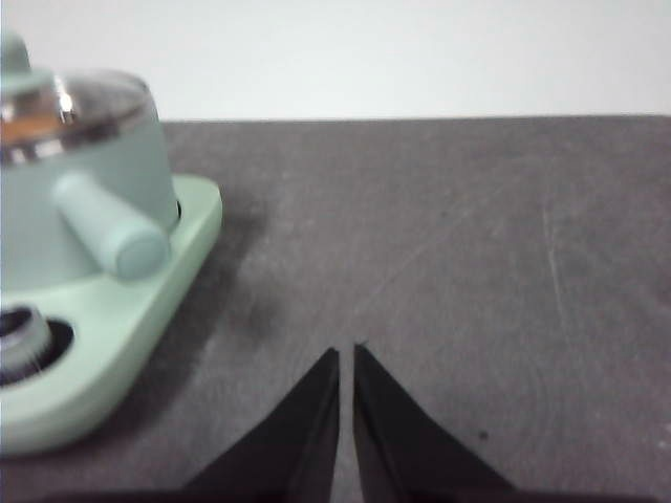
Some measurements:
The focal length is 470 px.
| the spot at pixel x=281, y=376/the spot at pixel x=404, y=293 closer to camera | the spot at pixel x=281, y=376 |
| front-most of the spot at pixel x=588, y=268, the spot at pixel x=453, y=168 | the spot at pixel x=588, y=268 |
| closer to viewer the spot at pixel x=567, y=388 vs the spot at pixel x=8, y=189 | the spot at pixel x=8, y=189 |
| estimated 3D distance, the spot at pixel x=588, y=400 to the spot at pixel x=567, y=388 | 1.3 cm |
